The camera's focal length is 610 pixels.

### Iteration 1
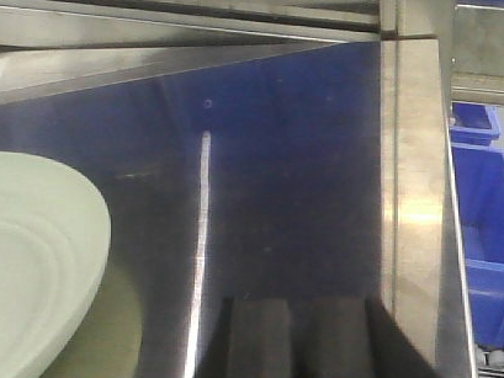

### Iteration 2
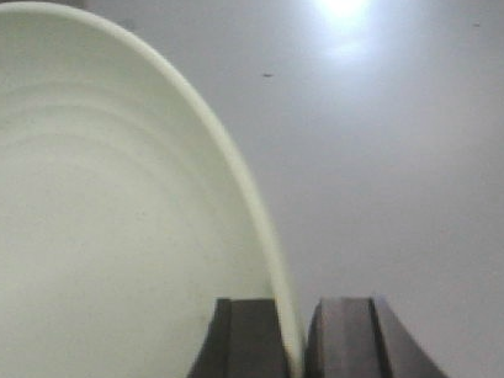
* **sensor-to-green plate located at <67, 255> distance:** 16.7 cm
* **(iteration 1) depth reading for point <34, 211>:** 34.1 cm
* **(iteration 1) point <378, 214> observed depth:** 32.5 cm
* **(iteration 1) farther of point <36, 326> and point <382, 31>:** Point <382, 31>
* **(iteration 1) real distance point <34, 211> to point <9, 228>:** 1.5 cm
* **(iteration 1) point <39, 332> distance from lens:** 27.1 cm
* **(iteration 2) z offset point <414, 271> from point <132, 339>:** 106.8 cm
